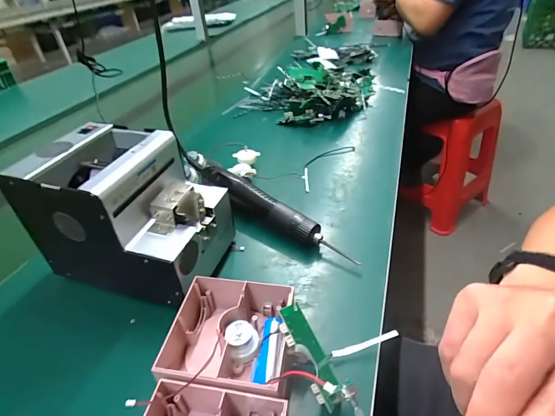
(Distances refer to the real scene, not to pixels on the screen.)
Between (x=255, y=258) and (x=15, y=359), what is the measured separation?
0.868 ft

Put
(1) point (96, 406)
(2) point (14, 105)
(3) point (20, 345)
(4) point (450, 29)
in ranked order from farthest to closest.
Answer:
(2) point (14, 105) → (4) point (450, 29) → (3) point (20, 345) → (1) point (96, 406)

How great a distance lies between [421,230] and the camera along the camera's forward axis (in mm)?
1470

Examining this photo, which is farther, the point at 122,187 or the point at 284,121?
the point at 284,121

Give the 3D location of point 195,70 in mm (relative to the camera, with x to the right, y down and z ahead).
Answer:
(-337, -568, 1422)

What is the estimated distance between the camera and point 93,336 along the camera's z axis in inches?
13.70

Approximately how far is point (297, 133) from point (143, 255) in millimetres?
460

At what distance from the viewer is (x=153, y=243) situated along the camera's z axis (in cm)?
33.4

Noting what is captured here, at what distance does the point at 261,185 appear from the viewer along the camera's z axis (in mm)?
520

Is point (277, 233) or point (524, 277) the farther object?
point (277, 233)

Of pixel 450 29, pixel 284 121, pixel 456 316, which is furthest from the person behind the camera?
pixel 450 29

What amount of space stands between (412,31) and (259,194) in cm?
108.4

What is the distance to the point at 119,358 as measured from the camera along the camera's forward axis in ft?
1.08

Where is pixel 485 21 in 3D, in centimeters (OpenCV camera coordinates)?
(62.8, -56.3, 105.9)

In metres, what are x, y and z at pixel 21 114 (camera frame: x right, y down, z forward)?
(-0.909, -0.330, 1.210)

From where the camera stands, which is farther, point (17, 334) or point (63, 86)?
point (63, 86)

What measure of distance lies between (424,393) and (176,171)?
40.9cm

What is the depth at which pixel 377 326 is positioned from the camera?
347mm

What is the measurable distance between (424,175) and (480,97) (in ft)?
1.27

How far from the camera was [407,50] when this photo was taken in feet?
3.80

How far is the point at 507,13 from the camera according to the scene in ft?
3.57

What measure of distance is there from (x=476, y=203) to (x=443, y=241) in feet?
1.28

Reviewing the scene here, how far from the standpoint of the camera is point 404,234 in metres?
1.44
